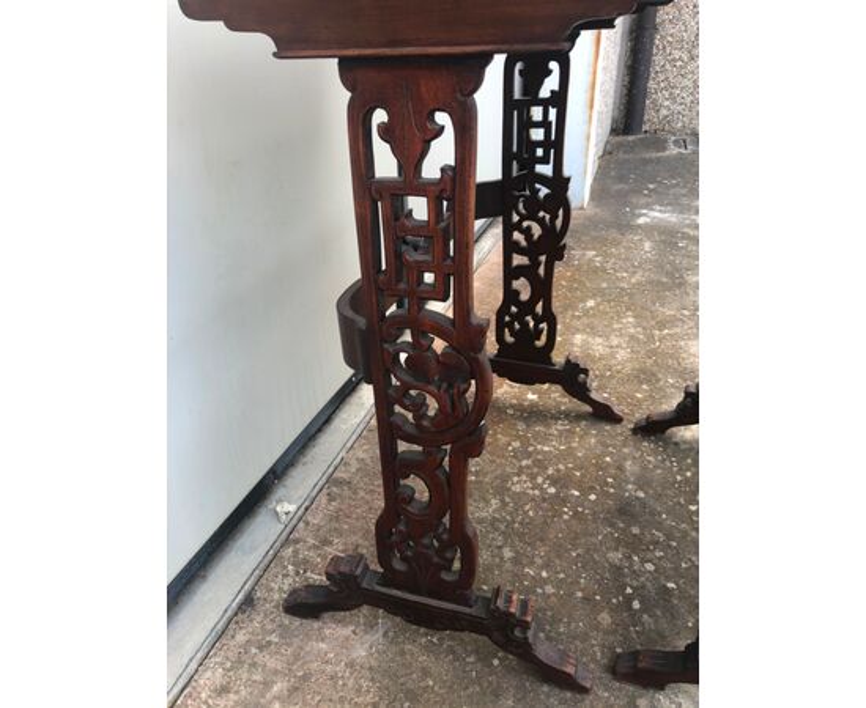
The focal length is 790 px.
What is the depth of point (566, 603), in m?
0.96
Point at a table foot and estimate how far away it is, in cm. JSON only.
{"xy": [441, 615], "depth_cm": 89.0}
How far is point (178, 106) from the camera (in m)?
0.85
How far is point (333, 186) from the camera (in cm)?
119.1
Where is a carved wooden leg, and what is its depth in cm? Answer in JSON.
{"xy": [421, 364], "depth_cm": 78.1}
